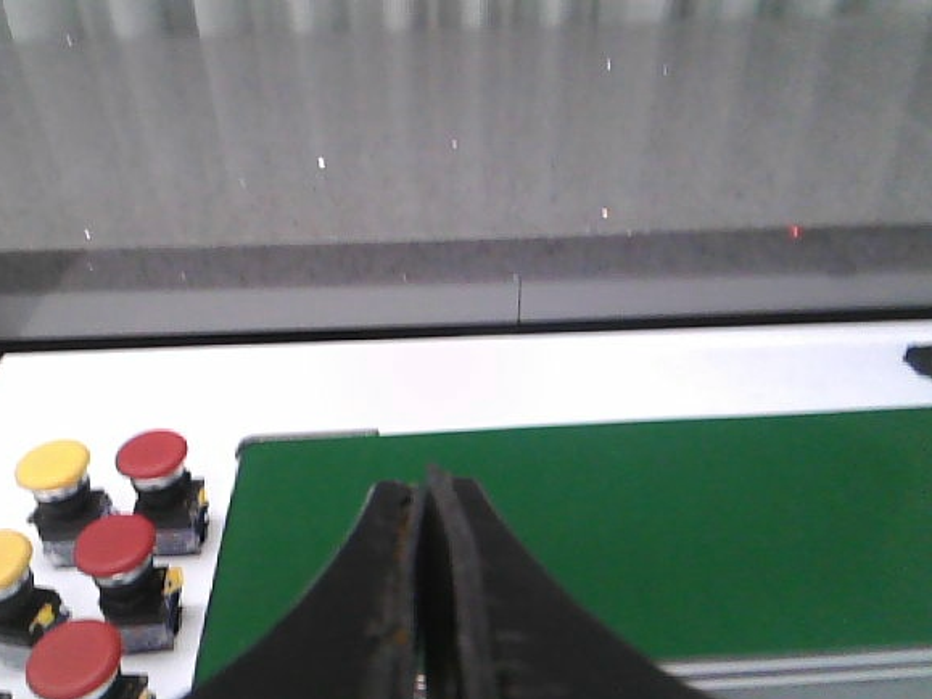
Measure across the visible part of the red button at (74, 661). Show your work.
Real span ~ 3.8 cm
Edges: (28, 661), (119, 661)
Span in the image = 119 - 28 = 91 px
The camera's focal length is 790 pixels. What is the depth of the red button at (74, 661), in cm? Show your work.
Depth = focal length * real span / span in the image = 790 * 3.8 / 91 = 33.0 cm
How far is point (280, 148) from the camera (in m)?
0.721
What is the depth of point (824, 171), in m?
0.642
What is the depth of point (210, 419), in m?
0.562
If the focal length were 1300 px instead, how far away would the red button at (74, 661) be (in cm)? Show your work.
Depth = focal length * real span / span in the image = 1300 * 3.8 / 91 = 54.3 cm
